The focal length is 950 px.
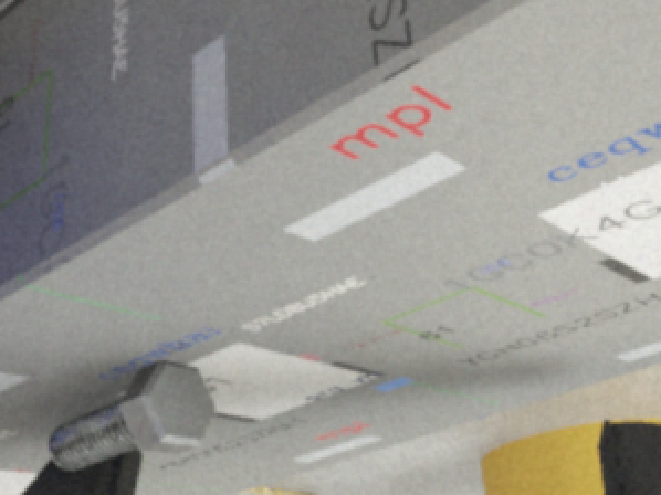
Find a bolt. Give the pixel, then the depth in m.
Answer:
[144, 418], 0.106 m

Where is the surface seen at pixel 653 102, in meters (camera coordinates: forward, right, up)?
(0.068, 0.024, 0.011)

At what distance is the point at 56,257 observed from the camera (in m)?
0.085

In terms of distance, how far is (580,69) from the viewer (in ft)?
0.207

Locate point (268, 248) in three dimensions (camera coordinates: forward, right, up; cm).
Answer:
(8.5, -0.5, 0.0)

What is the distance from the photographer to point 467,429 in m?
0.308

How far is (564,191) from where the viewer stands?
0.260 ft

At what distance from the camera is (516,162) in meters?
0.074

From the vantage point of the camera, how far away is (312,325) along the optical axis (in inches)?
4.10

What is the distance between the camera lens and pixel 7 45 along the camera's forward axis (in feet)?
0.342

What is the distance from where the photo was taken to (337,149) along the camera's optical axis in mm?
71

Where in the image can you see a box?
(465, 140)
